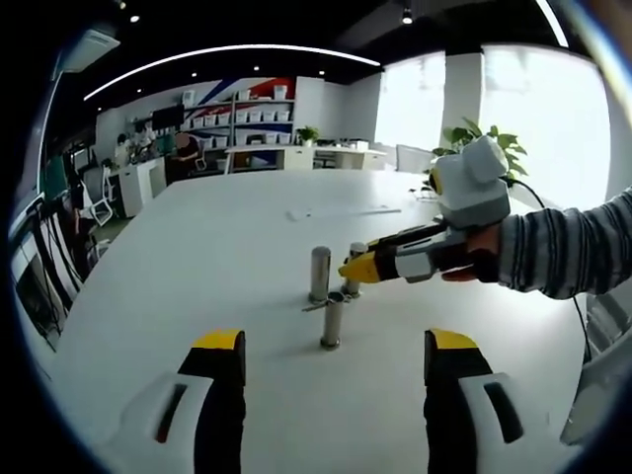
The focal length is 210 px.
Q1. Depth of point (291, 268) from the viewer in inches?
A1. 11.3 inches

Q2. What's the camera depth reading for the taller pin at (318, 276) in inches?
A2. 8.3 inches

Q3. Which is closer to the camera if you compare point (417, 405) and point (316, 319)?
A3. Point (417, 405)

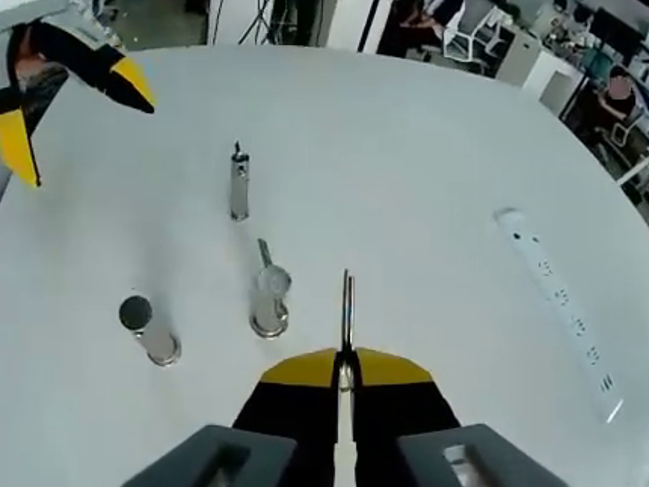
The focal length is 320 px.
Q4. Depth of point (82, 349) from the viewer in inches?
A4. 6.7 inches

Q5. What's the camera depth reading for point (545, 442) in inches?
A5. 7.6 inches

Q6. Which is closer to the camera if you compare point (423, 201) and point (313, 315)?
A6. Point (313, 315)

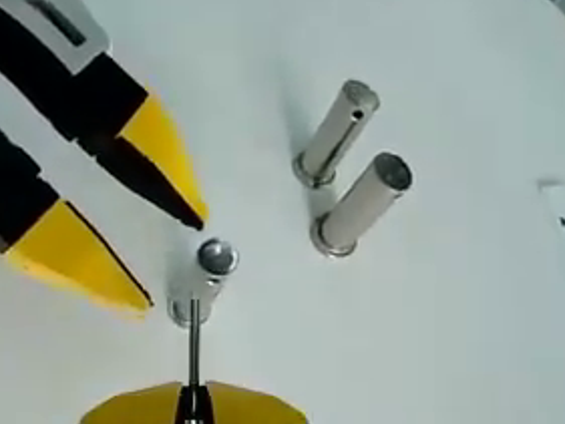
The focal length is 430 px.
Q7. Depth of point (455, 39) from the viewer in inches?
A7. 15.9 inches

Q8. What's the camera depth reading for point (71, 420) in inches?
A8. 5.5 inches

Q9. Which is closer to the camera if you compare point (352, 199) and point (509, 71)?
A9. Point (352, 199)

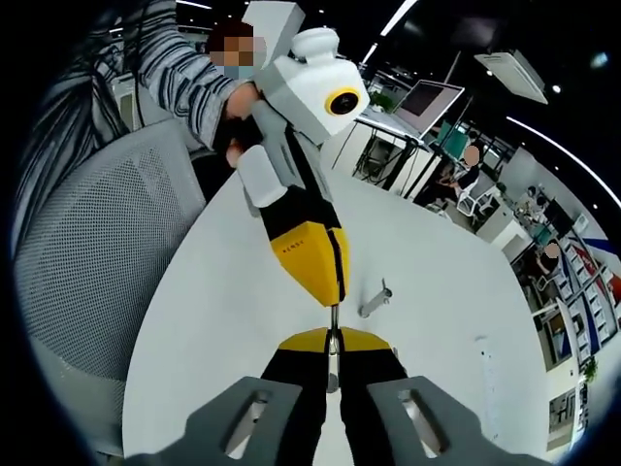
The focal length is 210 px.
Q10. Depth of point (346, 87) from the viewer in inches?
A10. 4.5 inches

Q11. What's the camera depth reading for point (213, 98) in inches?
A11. 4.7 inches

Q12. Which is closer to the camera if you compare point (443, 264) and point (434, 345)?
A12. Point (434, 345)

